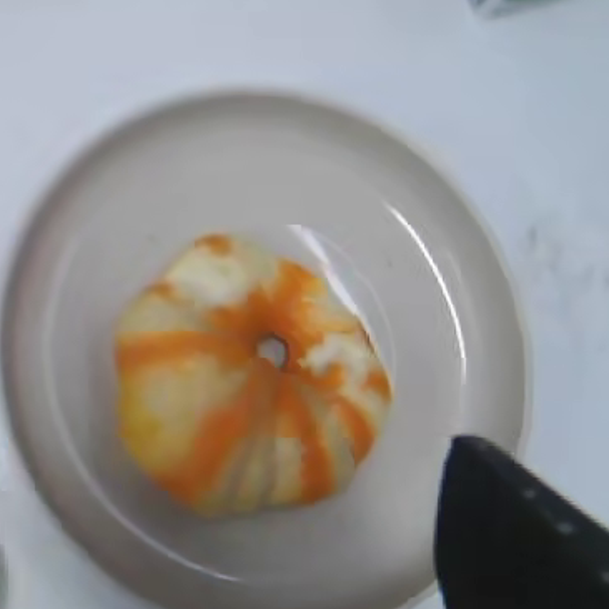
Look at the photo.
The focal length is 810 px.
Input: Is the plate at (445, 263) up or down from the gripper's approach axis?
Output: down
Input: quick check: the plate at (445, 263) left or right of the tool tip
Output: right
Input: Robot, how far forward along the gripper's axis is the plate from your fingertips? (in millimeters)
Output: 253 millimetres
